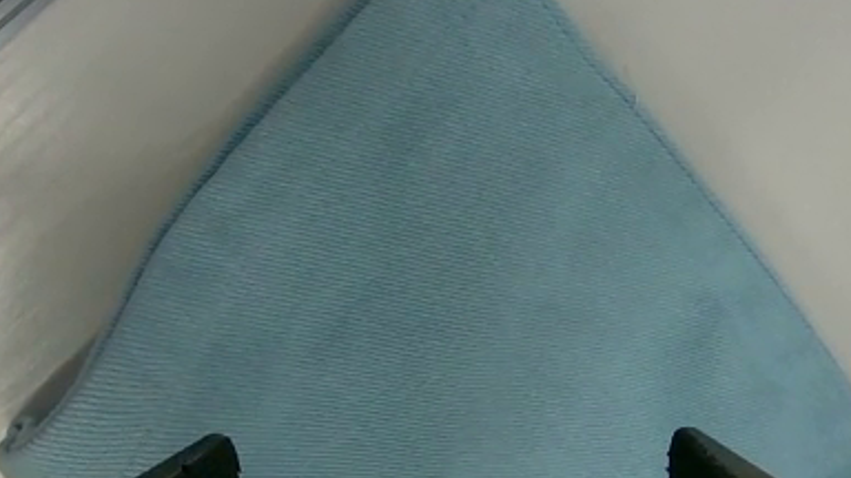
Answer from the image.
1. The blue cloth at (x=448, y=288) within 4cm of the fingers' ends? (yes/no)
No
